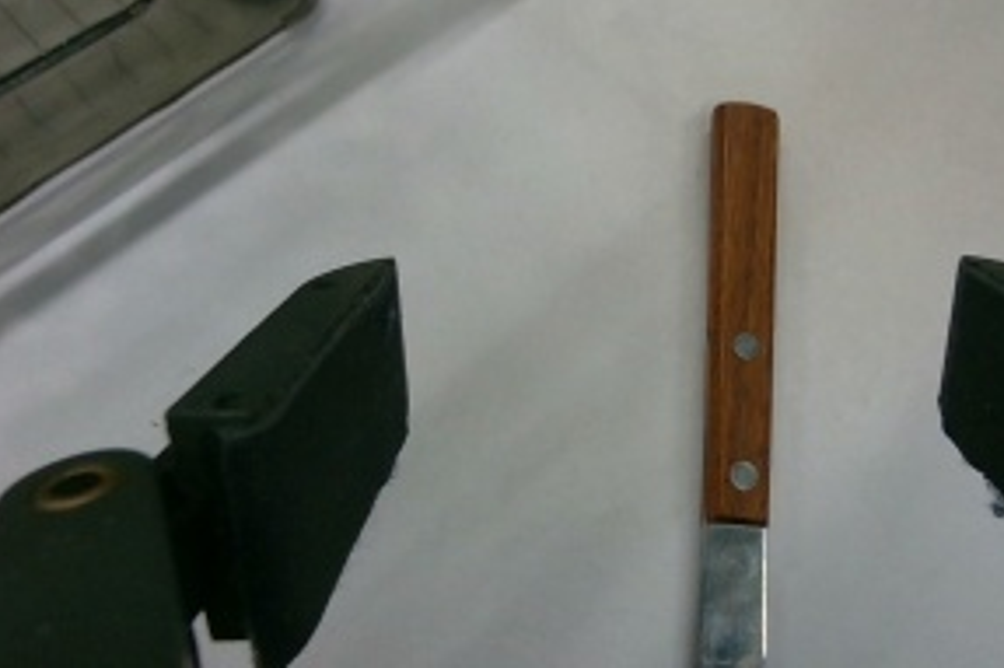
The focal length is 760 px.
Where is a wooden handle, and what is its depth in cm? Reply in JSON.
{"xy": [746, 124], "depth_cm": 18.4}
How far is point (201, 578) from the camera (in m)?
0.066
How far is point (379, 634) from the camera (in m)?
0.144
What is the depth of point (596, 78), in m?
0.196
